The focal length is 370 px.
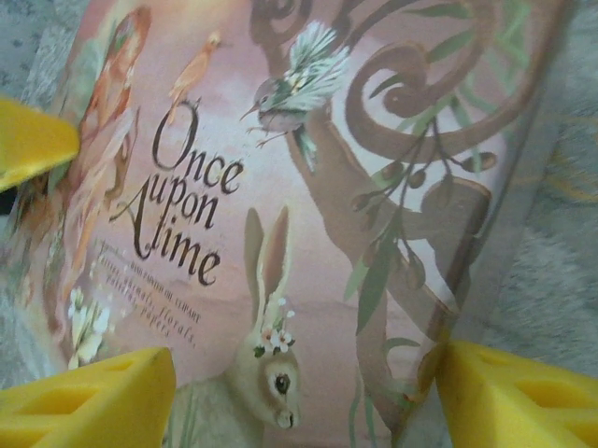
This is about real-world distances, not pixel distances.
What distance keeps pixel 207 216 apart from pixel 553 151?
0.431 feet

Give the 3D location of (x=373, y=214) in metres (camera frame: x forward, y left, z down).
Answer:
(0.089, -0.018, -0.002)

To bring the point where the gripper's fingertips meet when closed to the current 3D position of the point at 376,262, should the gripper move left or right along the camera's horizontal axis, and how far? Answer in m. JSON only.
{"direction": "right", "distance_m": 0.017}

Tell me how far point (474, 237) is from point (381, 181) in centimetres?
2.4

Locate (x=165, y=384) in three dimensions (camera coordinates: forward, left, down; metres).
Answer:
(0.090, 0.034, 0.040)

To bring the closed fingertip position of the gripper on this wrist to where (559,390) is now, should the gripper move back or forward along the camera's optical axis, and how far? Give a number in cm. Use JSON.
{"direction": "back", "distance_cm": 2.3}

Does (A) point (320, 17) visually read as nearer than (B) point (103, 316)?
Yes

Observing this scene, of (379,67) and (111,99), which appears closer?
(379,67)

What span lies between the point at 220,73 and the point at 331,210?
70 mm

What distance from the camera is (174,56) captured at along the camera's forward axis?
0.148 m

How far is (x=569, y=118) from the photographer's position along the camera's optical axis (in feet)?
0.451

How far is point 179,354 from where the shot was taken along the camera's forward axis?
121 millimetres

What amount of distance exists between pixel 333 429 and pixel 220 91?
0.110m

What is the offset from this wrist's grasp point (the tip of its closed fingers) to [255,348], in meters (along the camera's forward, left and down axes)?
(0.009, 0.014, 0.000)

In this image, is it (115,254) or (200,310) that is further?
(115,254)

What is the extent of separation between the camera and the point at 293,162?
10.3cm

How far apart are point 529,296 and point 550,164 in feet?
0.167

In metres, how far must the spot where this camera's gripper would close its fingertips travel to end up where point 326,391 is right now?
0.009

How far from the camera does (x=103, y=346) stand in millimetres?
142

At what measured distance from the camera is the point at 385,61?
0.299 ft

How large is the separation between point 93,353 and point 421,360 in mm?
128

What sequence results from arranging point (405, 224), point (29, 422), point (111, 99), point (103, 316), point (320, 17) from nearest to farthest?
point (29, 422) < point (405, 224) < point (320, 17) < point (103, 316) < point (111, 99)

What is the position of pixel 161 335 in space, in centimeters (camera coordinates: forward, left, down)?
(12.7, 4.9, 3.9)

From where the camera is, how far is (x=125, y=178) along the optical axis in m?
0.152

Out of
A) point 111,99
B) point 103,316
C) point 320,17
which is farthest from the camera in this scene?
point 111,99

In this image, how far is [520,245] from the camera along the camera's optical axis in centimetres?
13.8

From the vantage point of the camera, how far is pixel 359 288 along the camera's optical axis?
8.9 centimetres
